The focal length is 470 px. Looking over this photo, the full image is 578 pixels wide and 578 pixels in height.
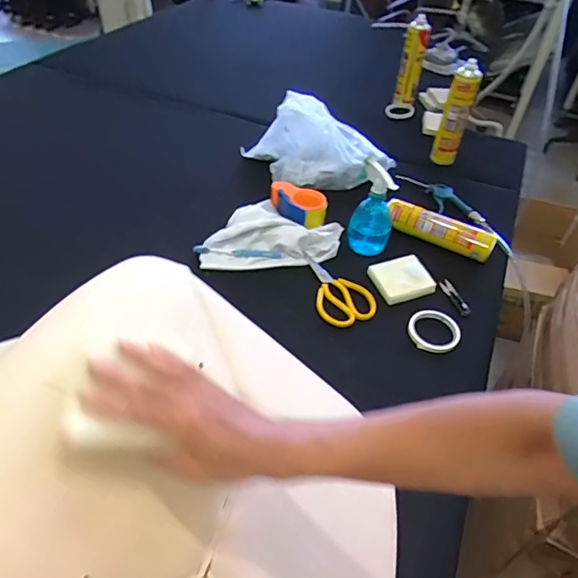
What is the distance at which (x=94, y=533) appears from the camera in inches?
14.87

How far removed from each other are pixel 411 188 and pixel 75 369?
1008 mm

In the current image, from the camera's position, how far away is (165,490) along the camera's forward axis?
424mm

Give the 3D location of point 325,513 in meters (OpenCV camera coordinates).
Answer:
(0.040, 0.249, 0.526)

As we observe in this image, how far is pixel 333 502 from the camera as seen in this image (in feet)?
1.746

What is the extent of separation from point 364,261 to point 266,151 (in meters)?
0.428

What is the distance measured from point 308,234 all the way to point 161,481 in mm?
669

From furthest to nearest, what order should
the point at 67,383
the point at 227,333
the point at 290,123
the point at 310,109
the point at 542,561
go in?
the point at 290,123 > the point at 310,109 > the point at 542,561 > the point at 227,333 > the point at 67,383

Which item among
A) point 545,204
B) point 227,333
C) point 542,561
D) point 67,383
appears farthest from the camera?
point 545,204

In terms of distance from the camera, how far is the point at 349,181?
114.2 cm

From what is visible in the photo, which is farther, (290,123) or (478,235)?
(290,123)

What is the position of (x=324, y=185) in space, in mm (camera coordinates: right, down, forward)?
(90, -261, 1193)

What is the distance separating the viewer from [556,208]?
1916 millimetres

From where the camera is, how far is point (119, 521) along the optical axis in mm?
392

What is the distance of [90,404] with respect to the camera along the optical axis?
392 mm

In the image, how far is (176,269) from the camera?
59.3cm

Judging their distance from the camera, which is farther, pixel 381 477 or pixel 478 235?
pixel 478 235

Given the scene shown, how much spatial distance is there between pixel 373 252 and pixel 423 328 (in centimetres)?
23.4

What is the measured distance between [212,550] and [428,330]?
56.7cm

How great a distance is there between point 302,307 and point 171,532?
535mm

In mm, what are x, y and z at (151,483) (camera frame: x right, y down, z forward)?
(-121, 171, 416)

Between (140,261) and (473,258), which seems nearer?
(140,261)

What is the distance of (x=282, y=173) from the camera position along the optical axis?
1174mm
